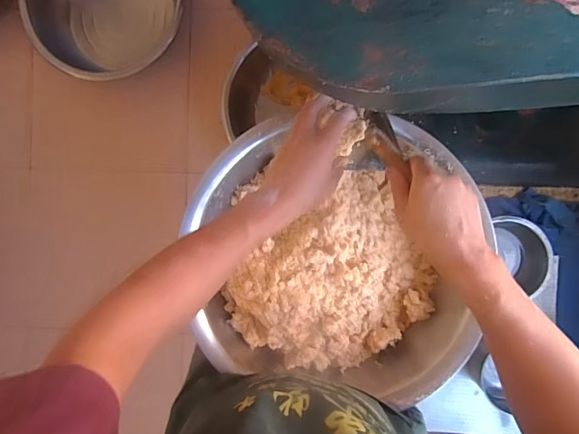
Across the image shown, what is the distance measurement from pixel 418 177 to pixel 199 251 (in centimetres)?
23.7

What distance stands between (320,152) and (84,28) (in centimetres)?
139.0

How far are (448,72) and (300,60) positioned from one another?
10.5 cm

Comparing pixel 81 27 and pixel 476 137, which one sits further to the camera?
pixel 81 27

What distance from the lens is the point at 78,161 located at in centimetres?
152.6

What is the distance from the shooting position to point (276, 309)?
0.604 metres

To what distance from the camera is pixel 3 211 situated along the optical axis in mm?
1772

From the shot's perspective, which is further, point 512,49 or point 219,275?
point 219,275

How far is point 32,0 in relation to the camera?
4.262 feet

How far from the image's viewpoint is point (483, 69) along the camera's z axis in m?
0.276

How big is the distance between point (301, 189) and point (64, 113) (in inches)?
52.11

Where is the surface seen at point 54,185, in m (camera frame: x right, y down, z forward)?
(-0.920, -0.124, 1.562)

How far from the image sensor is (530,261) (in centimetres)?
85.3

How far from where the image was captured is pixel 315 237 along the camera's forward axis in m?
0.612

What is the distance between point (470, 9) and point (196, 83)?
4.109 feet

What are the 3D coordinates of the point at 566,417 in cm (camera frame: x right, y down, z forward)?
(22.8, 16.5, 32.7)

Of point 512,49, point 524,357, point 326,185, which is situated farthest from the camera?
point 326,185

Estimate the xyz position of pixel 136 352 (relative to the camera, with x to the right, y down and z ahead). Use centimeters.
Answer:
(-14.5, 12.8, 37.8)

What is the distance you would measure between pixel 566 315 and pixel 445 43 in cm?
89.8

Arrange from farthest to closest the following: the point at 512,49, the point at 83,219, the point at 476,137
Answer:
1. the point at 83,219
2. the point at 476,137
3. the point at 512,49

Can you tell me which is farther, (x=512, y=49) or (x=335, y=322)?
(x=335, y=322)

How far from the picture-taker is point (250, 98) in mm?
1417

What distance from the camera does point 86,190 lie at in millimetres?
1619
